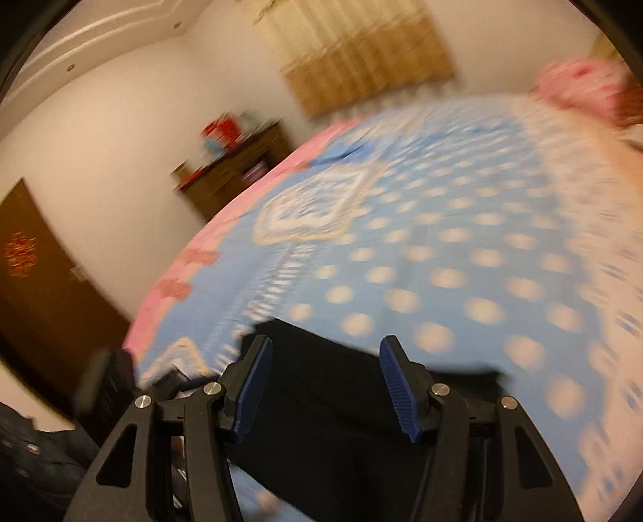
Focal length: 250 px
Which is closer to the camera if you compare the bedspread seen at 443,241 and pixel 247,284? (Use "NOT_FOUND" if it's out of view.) the bedspread seen at 443,241
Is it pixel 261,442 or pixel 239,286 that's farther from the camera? pixel 239,286
